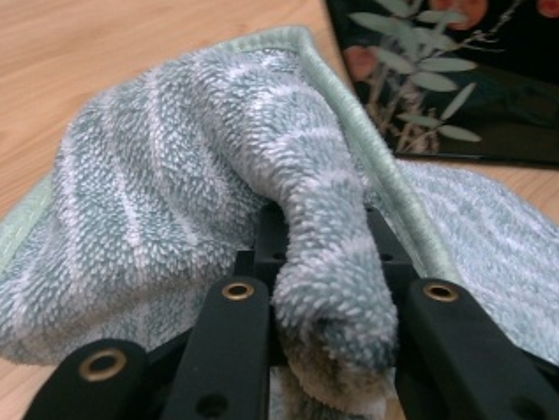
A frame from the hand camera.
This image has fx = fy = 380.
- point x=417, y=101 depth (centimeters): 17
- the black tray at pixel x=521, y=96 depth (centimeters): 17
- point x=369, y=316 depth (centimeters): 7
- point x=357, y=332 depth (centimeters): 7
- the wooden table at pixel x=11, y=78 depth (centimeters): 22
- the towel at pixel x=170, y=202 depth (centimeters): 10
